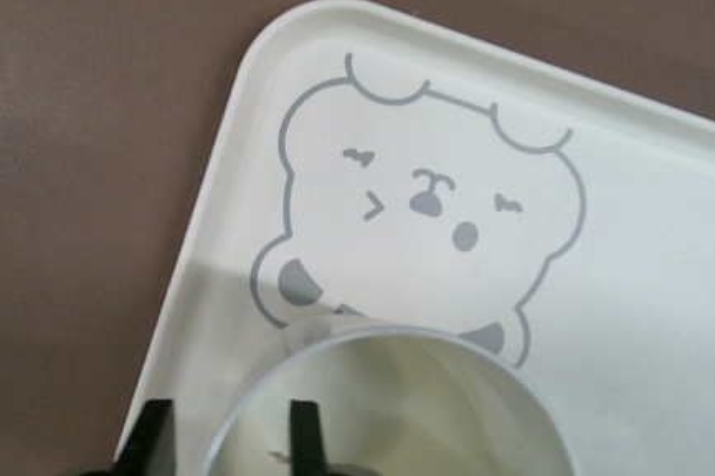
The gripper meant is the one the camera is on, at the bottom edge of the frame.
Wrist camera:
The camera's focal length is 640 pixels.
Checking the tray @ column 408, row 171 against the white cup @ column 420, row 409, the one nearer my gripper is the white cup.
